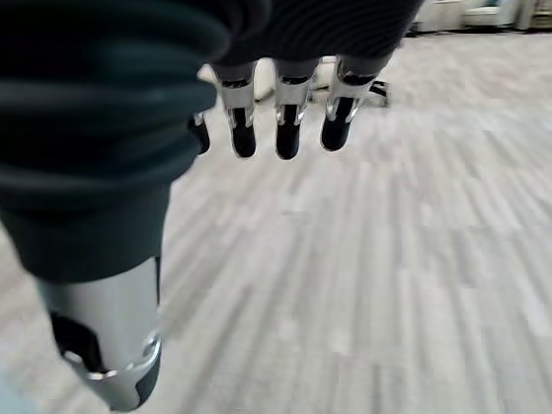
- the spot at pixel (336, 118)-the spot at pixel (106, 329) closer to camera: the spot at pixel (106, 329)
- the spot at pixel (278, 85) distance to camera: 14.1 cm
- the spot at pixel (339, 92) behind the spot at pixel (18, 112) (depth): 8.3 cm
- the spot at pixel (141, 340) depth: 6.6 cm
- sensor-to-spot at pixel (423, 179) distance: 112.8 cm
